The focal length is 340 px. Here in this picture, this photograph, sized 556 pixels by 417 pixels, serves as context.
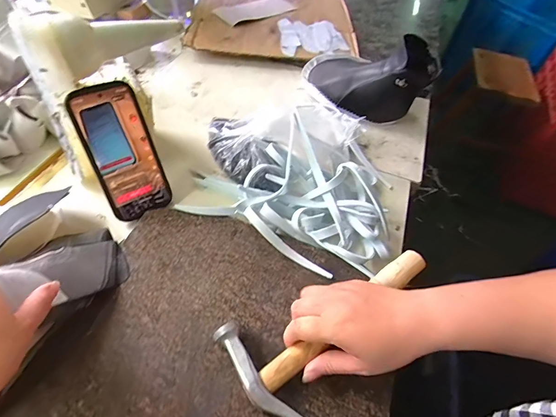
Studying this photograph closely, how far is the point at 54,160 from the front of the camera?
493 mm

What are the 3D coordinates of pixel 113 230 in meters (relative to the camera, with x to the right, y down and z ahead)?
(-0.223, 0.030, 0.443)

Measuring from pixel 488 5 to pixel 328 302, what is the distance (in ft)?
6.023

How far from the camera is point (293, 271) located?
0.421 metres

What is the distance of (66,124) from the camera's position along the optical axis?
40.0cm

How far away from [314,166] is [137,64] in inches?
20.17

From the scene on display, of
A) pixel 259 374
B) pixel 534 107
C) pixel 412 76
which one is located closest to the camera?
pixel 259 374

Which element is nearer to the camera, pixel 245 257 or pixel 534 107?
pixel 245 257

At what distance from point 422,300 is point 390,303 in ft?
0.088

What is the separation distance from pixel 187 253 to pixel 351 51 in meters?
0.605

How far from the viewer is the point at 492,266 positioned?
53.74 inches

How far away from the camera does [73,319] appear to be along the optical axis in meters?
0.341

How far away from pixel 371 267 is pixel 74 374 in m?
0.362

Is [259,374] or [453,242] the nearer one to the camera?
[259,374]

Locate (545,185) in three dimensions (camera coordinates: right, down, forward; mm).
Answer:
(977, -85, 1322)

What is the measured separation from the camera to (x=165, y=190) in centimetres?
46.6

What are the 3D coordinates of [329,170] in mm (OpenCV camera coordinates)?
(76, -57, 517)

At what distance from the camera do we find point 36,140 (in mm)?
488

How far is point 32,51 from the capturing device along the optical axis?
35.0 centimetres

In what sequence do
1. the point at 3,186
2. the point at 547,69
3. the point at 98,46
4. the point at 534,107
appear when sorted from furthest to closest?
the point at 547,69 > the point at 534,107 > the point at 3,186 > the point at 98,46

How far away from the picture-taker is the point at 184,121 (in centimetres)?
60.4

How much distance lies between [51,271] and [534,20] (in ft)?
6.152

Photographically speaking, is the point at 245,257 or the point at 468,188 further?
the point at 468,188
